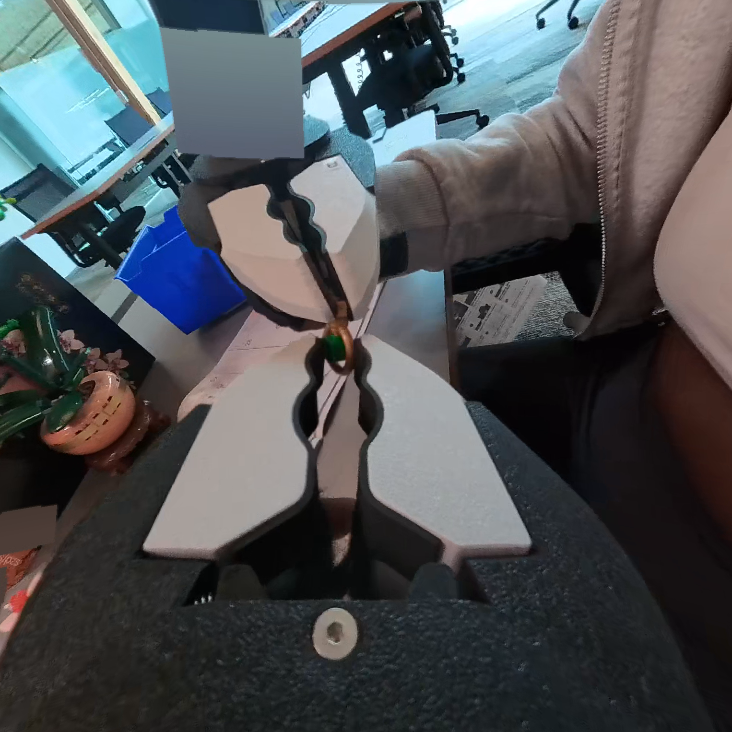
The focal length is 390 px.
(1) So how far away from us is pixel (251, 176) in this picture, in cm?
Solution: 17.5 cm
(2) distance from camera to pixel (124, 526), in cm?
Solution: 6.4 cm
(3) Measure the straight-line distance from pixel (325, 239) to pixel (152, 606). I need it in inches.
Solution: 4.4 in
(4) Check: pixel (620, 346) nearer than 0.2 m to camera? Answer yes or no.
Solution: No
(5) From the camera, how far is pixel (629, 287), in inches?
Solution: 11.3 in
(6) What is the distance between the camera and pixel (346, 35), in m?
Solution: 1.452 m
